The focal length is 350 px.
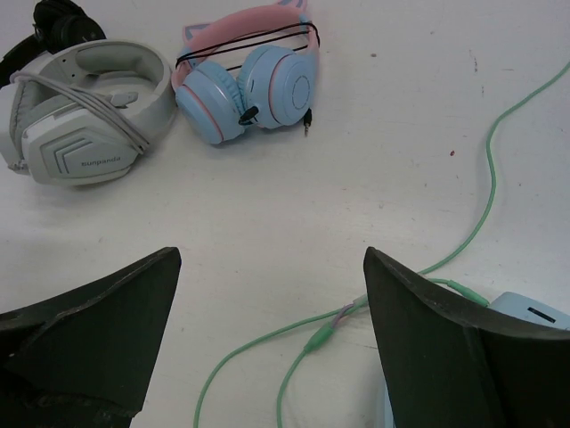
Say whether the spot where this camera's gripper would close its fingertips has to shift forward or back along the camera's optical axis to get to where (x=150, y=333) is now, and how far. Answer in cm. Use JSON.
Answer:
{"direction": "back", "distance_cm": 2.9}

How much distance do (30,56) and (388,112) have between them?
21.32 inches

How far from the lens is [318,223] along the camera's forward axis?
0.340 meters

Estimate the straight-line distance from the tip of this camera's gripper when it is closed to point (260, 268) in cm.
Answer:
18.6

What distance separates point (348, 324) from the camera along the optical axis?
0.297 meters

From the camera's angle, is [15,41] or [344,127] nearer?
[344,127]

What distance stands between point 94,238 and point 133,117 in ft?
0.456

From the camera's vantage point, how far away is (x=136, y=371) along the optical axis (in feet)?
0.362

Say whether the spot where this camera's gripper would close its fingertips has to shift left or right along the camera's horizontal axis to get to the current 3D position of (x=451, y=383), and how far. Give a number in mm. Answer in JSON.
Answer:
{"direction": "right", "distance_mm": 42}

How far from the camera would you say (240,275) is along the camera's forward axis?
333 mm

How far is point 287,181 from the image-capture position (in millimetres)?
365

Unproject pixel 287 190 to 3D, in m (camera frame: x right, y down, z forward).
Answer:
(0.002, -0.030, 0.360)

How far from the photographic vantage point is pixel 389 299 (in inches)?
4.61

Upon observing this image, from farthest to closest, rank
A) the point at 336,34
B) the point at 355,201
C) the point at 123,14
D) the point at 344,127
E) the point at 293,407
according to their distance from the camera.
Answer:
the point at 123,14
the point at 336,34
the point at 344,127
the point at 355,201
the point at 293,407

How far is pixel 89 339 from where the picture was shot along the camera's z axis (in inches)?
3.30

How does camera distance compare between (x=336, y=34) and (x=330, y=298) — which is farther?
(x=336, y=34)

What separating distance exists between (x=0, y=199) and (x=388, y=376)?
0.507 meters

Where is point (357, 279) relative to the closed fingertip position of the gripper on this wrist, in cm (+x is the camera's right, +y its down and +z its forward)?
(7.1, 3.7, 16.2)

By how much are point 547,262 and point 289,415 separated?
24.7 centimetres

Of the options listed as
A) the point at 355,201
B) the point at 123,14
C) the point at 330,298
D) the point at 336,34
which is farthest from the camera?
the point at 123,14

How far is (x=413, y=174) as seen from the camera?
0.341 metres

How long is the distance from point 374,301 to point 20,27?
0.735 metres

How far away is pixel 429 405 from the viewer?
85 millimetres

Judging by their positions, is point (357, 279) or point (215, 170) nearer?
point (357, 279)

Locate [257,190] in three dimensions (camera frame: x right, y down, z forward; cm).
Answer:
(-2.9, -3.0, 36.7)

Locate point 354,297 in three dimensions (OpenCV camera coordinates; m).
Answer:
(0.060, 0.068, 0.306)

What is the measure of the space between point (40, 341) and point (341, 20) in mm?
485
